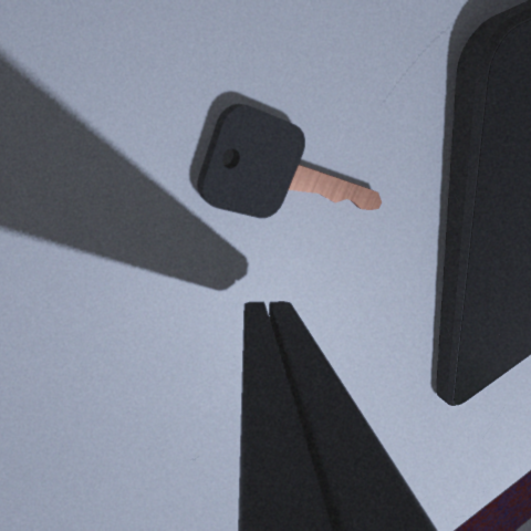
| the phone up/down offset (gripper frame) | 1.6 cm up |
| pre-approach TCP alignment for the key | 0.2 cm to the left / 3.3 cm up |
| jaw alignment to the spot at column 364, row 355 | 3.8 cm to the right / 3.7 cm down |
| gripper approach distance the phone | 3.2 cm |
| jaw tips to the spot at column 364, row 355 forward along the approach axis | 2.7 cm |
